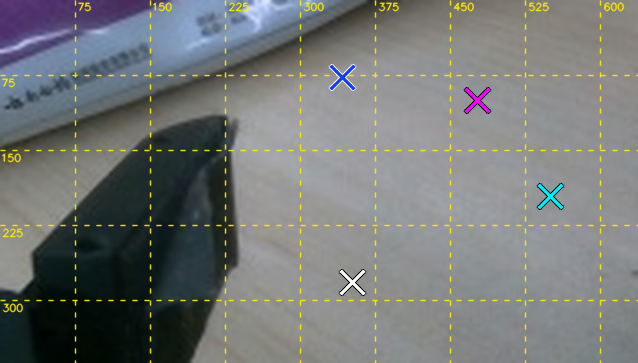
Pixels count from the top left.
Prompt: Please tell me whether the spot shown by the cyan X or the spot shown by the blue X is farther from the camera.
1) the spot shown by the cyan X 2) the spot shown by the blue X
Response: 2

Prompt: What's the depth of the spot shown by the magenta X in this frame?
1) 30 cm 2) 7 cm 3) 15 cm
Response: 3

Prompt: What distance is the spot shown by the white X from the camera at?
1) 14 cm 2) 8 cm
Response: 1

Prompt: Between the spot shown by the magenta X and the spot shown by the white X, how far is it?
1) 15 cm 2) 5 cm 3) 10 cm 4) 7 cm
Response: 2

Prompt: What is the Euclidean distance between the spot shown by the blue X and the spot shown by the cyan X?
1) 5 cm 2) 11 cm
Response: 1

